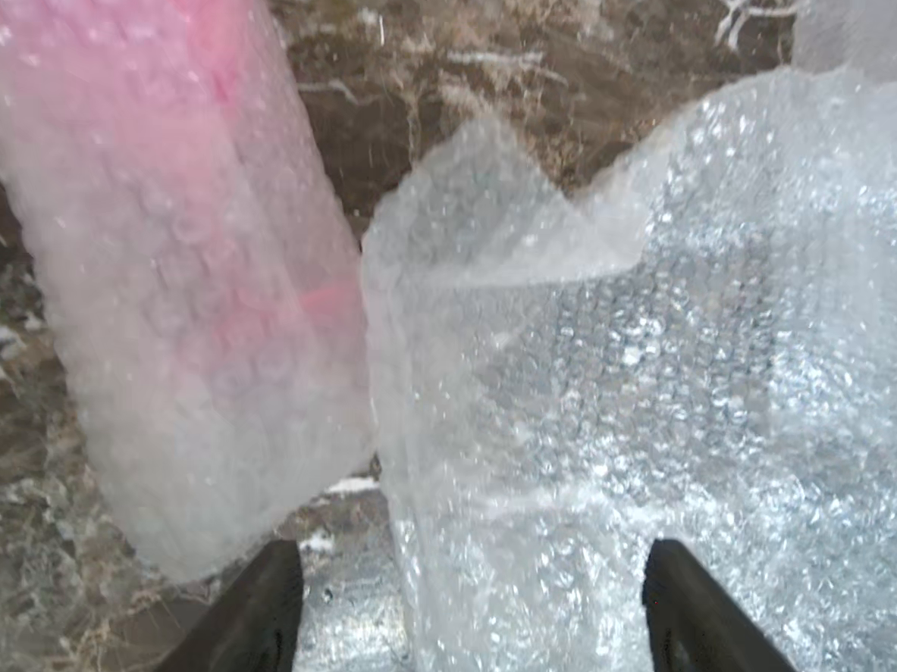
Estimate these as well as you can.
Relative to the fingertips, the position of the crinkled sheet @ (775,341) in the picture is higher.
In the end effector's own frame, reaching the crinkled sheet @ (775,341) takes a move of 15.1 cm right, 5.1 cm down and 15.0 cm forward.
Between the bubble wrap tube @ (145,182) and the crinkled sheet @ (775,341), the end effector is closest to the bubble wrap tube.
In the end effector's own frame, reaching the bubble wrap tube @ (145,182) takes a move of 8.4 cm left, 5.0 cm up and 6.6 cm forward.
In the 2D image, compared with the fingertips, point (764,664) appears lower.
